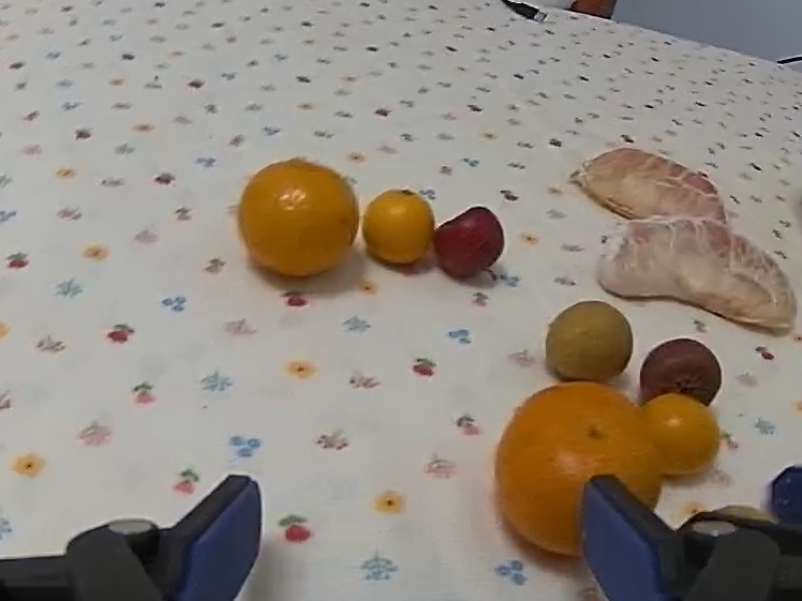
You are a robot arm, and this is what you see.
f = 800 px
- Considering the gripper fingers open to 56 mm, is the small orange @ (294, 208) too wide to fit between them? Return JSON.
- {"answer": false}
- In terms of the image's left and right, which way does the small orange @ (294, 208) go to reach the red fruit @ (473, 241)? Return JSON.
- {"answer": "right"}
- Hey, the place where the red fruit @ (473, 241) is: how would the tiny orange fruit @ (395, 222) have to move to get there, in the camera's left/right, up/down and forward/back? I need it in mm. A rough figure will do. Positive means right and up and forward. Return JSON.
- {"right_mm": 26, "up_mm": -6, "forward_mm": 3}
